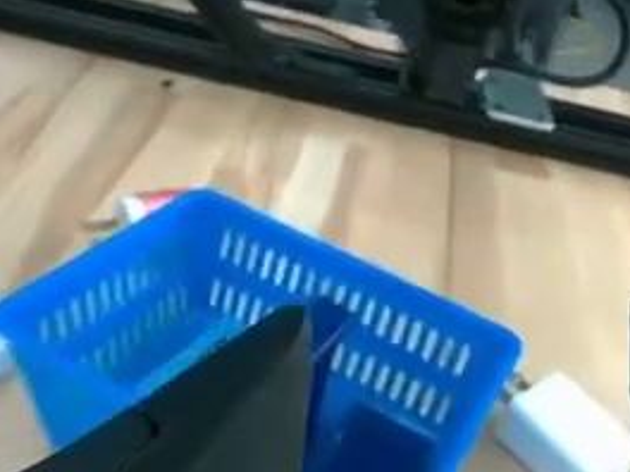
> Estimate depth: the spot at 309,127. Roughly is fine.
53 cm
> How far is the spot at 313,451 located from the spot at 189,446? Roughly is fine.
23 cm
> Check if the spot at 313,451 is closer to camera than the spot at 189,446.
no
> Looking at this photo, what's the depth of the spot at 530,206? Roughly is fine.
49 cm
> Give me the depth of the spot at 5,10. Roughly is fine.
57 cm
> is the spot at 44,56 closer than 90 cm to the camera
yes
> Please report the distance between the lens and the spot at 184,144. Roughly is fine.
49 cm
